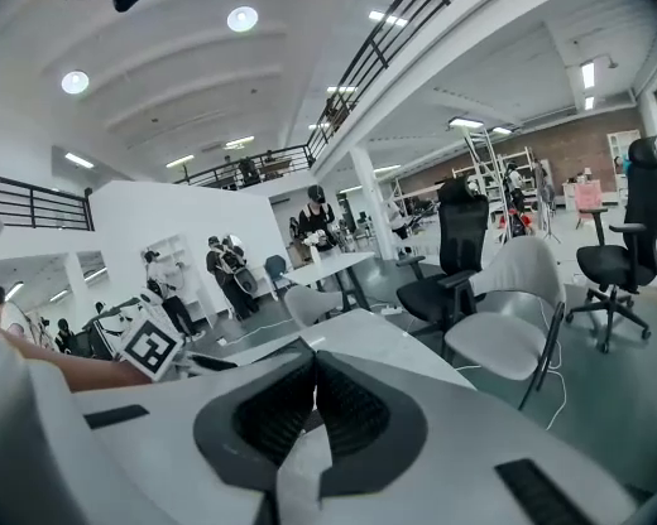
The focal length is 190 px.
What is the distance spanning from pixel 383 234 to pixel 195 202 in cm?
373.2

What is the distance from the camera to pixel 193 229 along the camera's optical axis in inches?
124.21

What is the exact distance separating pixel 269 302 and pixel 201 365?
3547mm

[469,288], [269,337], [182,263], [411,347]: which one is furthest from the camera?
[182,263]

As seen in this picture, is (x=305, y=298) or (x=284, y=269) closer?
(x=305, y=298)

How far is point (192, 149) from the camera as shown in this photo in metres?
5.370

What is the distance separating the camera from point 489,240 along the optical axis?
2.030m

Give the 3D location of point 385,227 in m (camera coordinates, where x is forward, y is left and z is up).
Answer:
(3.580, -1.113, 0.666)

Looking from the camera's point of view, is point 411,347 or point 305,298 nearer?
point 411,347

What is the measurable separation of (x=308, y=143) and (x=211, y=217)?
12.622 feet

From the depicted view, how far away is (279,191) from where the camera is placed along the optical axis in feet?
16.254

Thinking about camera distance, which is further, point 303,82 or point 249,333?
point 303,82

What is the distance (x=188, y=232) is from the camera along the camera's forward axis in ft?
10.221

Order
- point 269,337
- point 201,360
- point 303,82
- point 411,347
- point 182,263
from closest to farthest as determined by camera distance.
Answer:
point 201,360 → point 411,347 → point 269,337 → point 182,263 → point 303,82

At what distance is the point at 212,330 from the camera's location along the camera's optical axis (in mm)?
2981

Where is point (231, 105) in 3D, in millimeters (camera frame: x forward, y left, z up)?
(4465, 2945, 4925)

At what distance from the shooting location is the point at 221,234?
339.4cm

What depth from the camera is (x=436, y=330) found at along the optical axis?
4.709 ft

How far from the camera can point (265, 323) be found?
9.030ft

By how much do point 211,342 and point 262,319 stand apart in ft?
2.906

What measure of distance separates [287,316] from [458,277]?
7.974ft

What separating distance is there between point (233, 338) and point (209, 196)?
271.9 cm

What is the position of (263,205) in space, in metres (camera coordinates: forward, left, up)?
(3.696, 1.336, 1.191)
